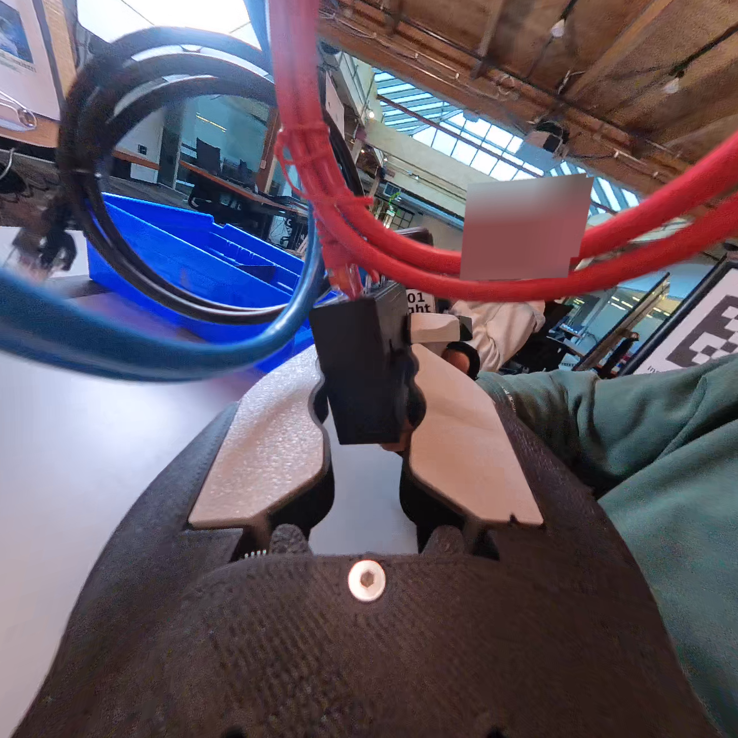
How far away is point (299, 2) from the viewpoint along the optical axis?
2.54 inches

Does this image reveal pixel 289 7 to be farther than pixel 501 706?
Yes

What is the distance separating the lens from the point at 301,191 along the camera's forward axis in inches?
3.46

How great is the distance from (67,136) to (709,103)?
533.9 cm

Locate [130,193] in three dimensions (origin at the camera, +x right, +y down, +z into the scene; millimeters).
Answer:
(-3041, -2236, 3955)

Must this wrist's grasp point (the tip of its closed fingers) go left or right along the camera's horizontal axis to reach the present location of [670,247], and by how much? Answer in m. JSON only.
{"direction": "right", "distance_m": 0.059}

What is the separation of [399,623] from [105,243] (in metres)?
0.14

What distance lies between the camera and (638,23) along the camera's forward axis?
2.56 m

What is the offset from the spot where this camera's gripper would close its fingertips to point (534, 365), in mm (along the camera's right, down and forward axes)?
(1683, -28, 3004)

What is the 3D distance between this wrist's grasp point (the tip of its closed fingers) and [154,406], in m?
0.21

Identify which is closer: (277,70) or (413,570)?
(413,570)

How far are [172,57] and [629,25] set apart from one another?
15.318ft

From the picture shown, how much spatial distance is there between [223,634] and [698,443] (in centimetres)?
38.9

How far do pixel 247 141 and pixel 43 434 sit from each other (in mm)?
5998

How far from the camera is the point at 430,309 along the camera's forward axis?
0.925ft

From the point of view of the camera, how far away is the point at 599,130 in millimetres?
4033

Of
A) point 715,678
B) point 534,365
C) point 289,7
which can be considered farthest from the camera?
point 534,365

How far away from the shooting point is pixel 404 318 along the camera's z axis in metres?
0.14

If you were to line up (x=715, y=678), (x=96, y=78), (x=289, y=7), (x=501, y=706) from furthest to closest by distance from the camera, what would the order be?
1. (x=715, y=678)
2. (x=96, y=78)
3. (x=289, y=7)
4. (x=501, y=706)

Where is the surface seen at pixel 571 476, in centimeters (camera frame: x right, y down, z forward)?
(4.7, 2.5, 7.2)

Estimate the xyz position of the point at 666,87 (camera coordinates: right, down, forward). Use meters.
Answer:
(2.883, -2.730, 2.999)

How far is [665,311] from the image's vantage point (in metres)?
4.42

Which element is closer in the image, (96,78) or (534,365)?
(96,78)

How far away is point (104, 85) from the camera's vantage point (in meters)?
0.09

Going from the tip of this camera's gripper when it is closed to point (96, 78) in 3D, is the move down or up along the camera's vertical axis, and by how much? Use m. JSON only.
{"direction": "up", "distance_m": 0.072}

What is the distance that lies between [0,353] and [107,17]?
53.9 centimetres

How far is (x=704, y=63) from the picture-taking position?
278.9cm
